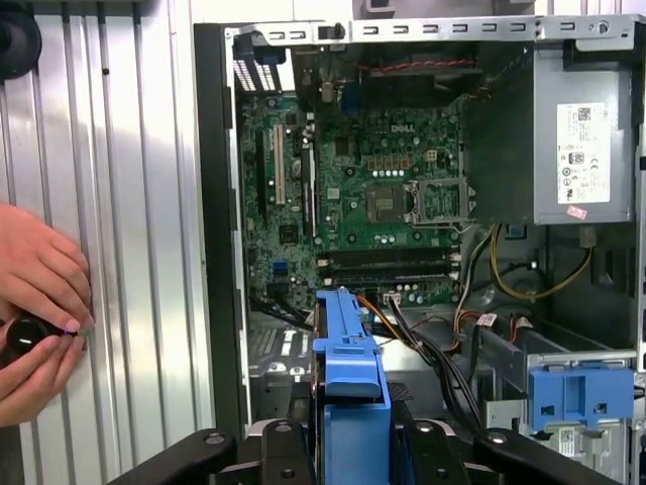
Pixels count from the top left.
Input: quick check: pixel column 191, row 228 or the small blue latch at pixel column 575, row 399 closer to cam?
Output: the small blue latch at pixel column 575, row 399
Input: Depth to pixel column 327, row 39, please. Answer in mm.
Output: approx. 291 mm
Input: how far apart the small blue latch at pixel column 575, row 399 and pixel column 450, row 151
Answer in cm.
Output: approx. 27.3 cm
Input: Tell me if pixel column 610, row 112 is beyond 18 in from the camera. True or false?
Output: false
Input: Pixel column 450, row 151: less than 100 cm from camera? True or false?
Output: true
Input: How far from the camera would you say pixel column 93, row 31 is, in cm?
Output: approx. 45.5 cm
